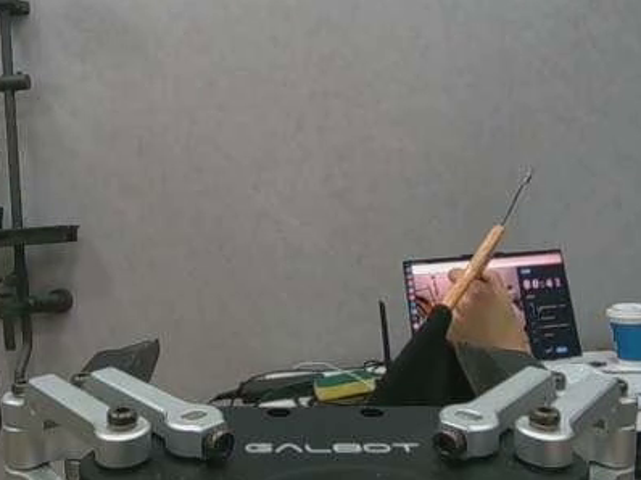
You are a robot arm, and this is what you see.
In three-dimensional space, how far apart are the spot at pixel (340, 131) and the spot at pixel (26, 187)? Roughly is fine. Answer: 77cm
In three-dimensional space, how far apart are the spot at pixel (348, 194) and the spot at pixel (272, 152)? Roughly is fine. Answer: 21cm
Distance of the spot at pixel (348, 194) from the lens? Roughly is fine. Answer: 151cm
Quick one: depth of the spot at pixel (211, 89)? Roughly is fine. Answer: 149cm
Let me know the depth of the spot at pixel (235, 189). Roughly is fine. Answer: 150cm
